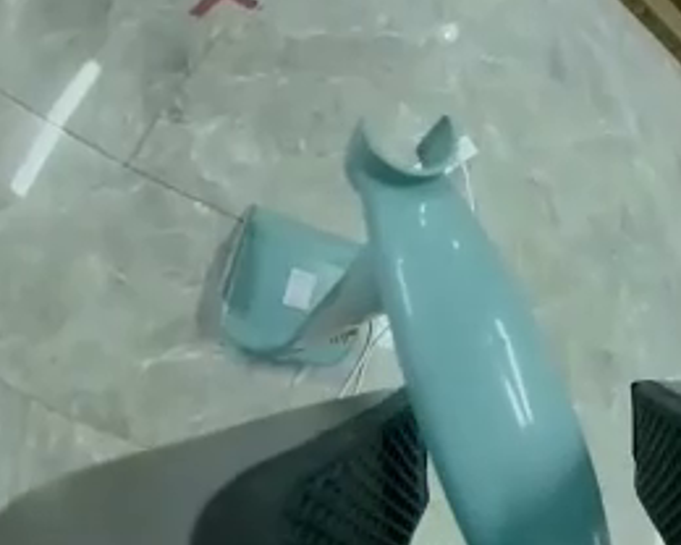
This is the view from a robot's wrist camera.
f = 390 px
Under 2 metres from the camera, the point at [640, 360]?
(A) No
(B) Yes
=> B
Tell me the distance between the camera and the point at [661, 93].
(A) 0.579 metres
(B) 2.559 metres
(C) 5.381 metres
(D) 1.217 metres
=> D
Depth of the point at [572, 93] from the viewer?
(A) 0.675 metres
(B) 1.025 metres
=> B
Next: the point at [292, 93] or the point at [527, 58], which is closer to the camera?
(A) the point at [292, 93]
(B) the point at [527, 58]
=> A
Measure the straight-line distance from the point at [640, 360] to the point at [538, 250].
(A) 0.265 metres
(B) 0.497 metres
=> B
